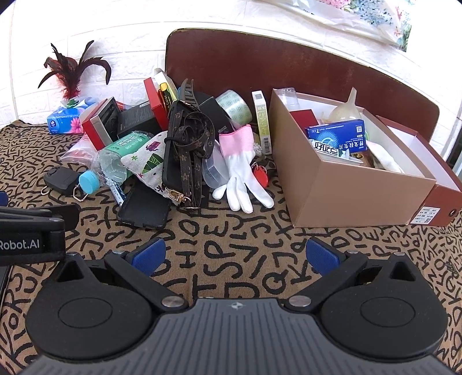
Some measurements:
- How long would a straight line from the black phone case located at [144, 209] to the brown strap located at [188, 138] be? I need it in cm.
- 12.0 centimeters
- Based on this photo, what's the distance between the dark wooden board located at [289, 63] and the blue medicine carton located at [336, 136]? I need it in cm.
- 23.4 centimeters
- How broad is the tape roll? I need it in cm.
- 4.6 centimeters
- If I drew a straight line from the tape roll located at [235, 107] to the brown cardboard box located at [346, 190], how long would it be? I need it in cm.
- 28.3 centimeters
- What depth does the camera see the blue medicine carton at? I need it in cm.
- 33.4 centimeters
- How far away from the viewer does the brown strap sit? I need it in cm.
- 30.7 centimeters
